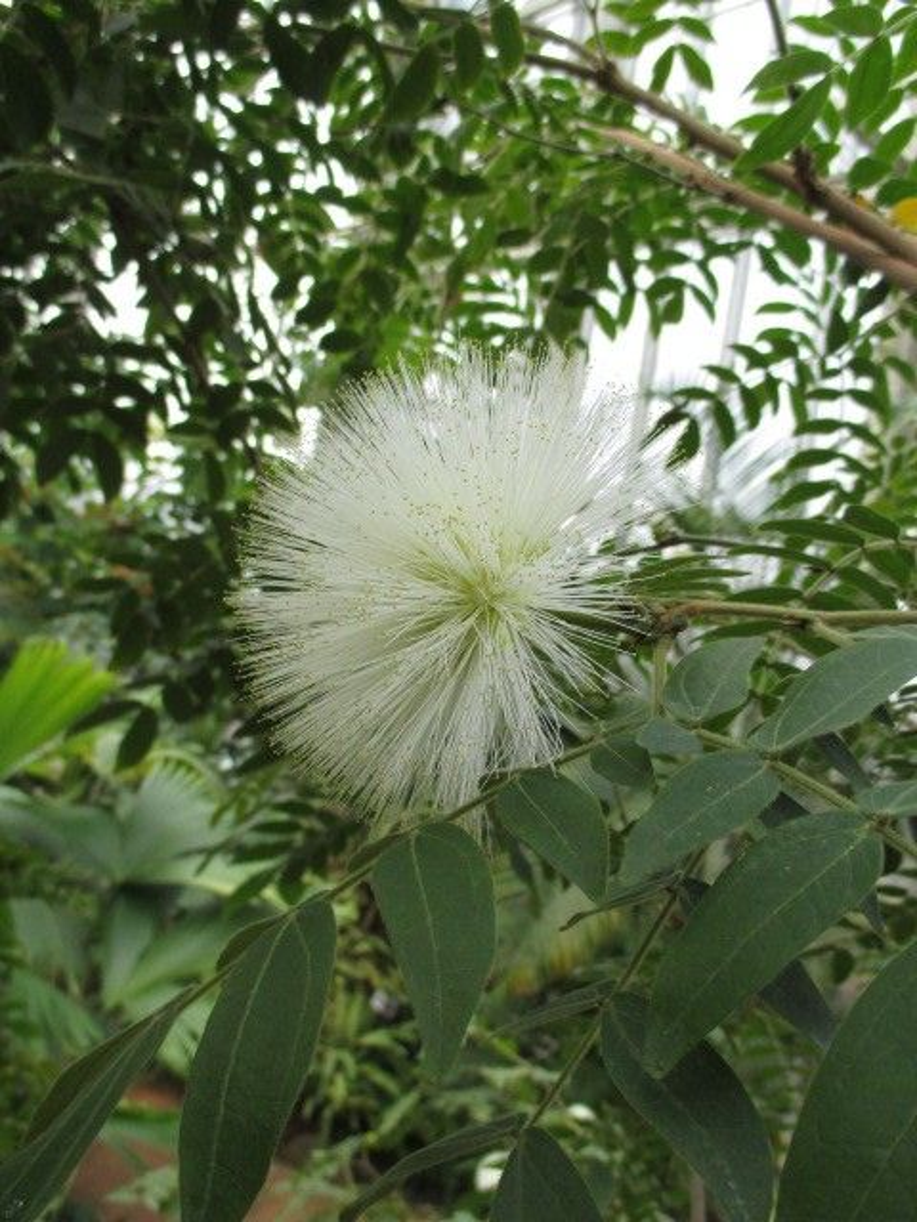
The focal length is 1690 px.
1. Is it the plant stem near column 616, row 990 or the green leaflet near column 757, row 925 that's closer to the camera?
The green leaflet
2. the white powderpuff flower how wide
0.069 m
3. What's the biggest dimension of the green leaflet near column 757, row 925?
0.042 m
